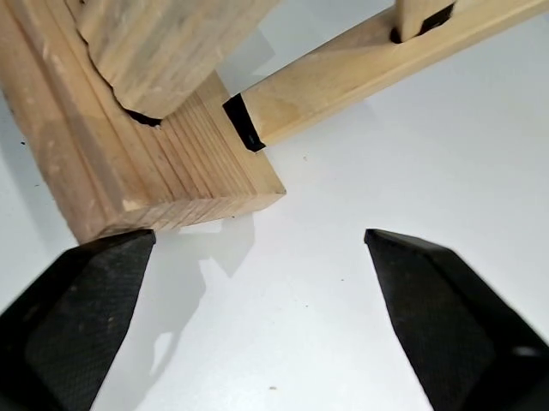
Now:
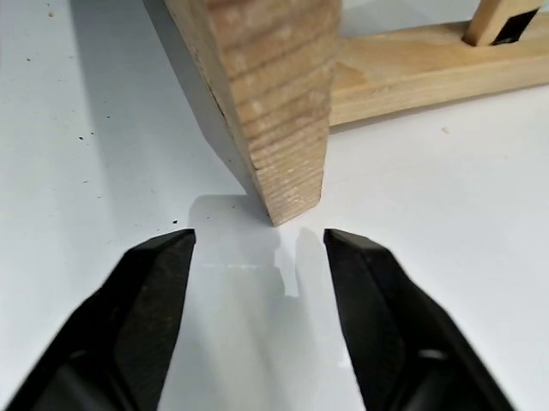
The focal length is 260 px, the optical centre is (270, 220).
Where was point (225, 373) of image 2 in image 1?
[177, 318]
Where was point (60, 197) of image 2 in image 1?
[23, 202]
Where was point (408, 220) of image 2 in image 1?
[287, 221]
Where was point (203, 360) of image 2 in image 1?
[162, 312]
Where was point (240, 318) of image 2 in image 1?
[185, 285]
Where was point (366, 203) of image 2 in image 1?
[264, 210]
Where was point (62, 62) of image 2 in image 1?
out of view
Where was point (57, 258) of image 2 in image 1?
[33, 253]
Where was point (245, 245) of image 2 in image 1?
[186, 239]
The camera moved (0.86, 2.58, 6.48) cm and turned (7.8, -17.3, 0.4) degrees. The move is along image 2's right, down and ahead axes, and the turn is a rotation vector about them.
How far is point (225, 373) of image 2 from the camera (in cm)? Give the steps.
In image 1: (177, 318)
Lens distortion: small
Without the rotation = (177, 318) rotated by (-7.8, 17.3, -0.4) degrees = (257, 354)
Disparity in x = 257 - 225 = 32 px
Pixels from centre = 257 - 270 = -13 px
Depth = (focal length * move right - pixels from centre * move ahead) / disparity = (260 * 0.86 - (-13) * 6.48) / 32 = (223.6 - (-84.24)) / 32 = 307.84 / 32 = 9.6 cm
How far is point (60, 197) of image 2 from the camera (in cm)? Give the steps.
In image 1: (23, 202)
Lens distortion: small
Without the rotation = (23, 202) rotated by (-7.8, 17.3, -0.4) degrees = (142, 239)
Disparity in x = 142 - 60 = 82 px
Pixels from centre = 142 - 270 = -128 px
Depth = (focal length * move right - pixels from centre * move ahead) / disparity = (260 * 0.86 - (-128) * 6.48) / 82 = (223.6 - (-829.44)) / 82 = 1053.04 / 82 = 12.8 cm
